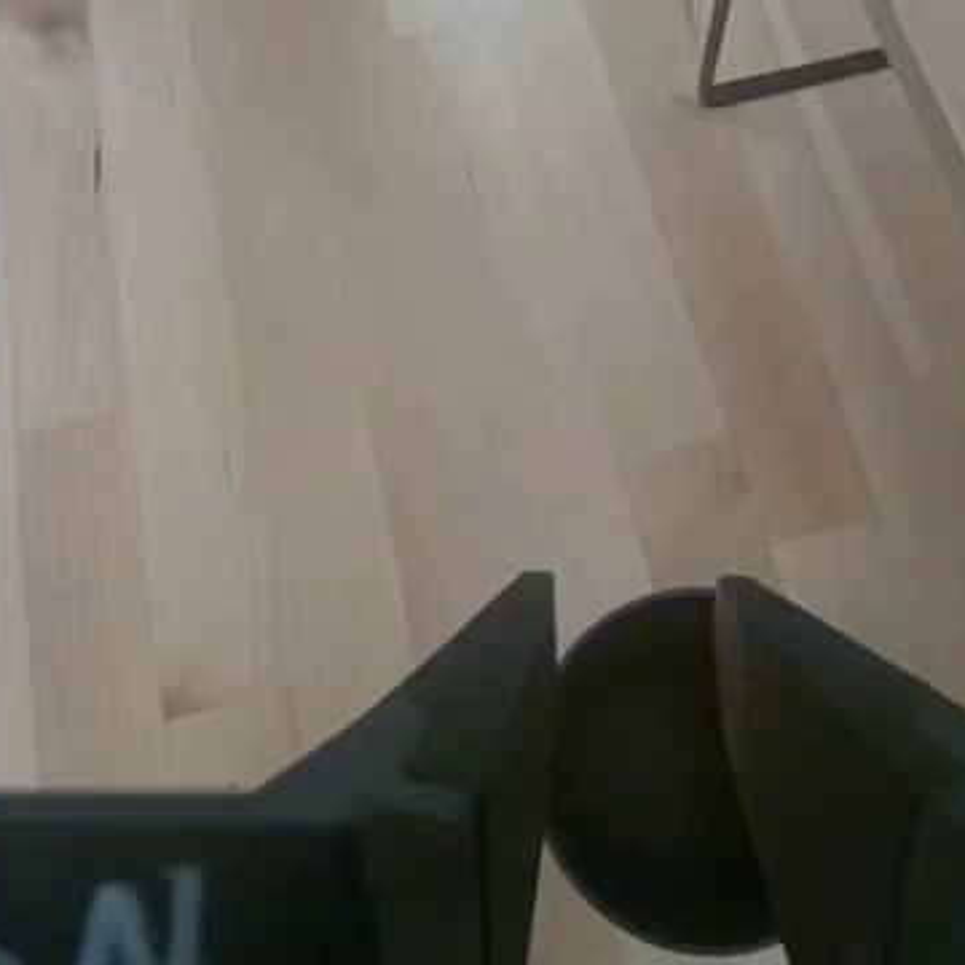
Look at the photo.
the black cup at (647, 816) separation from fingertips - 88 mm
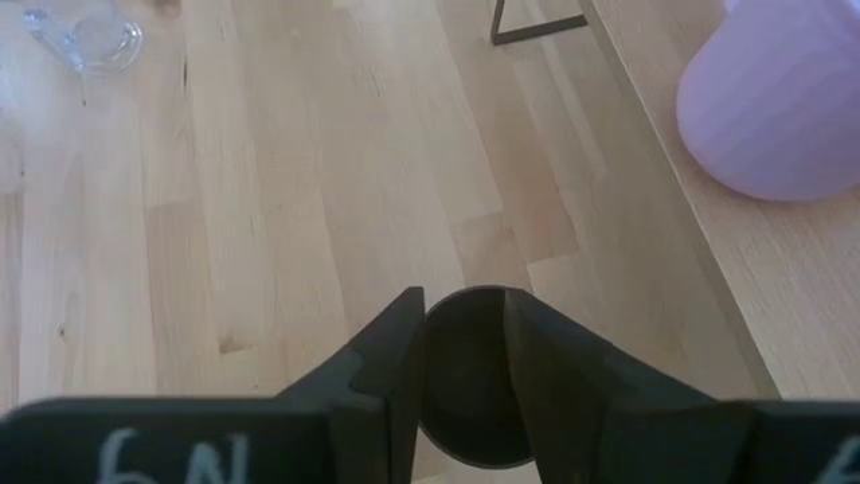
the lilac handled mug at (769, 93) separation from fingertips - 126 mm
